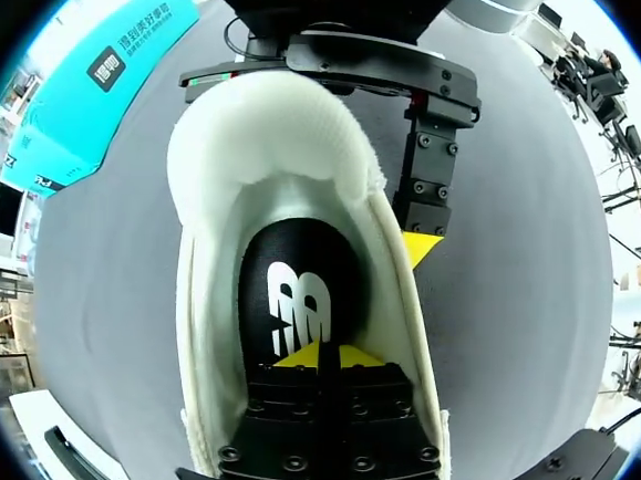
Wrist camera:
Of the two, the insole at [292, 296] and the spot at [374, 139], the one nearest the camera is the insole at [292, 296].
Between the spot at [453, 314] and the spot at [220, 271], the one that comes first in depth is the spot at [220, 271].
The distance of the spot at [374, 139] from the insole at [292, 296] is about 5 inches.
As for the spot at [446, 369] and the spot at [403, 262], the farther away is the spot at [446, 369].
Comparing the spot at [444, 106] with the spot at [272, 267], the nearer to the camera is the spot at [444, 106].
